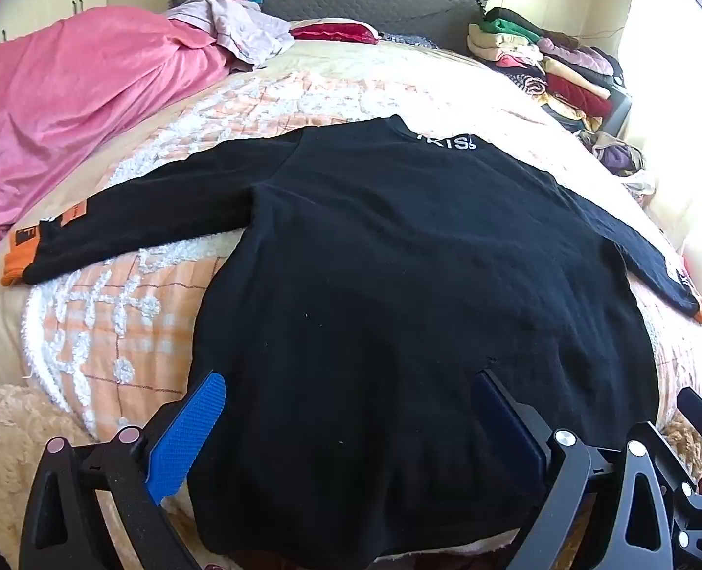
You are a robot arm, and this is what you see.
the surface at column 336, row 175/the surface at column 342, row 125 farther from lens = the surface at column 342, row 125
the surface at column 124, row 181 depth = 0.285 m
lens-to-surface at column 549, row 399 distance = 0.174 m
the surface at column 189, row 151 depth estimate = 0.323 m
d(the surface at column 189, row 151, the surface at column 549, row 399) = 0.462 m
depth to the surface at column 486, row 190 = 0.307 m
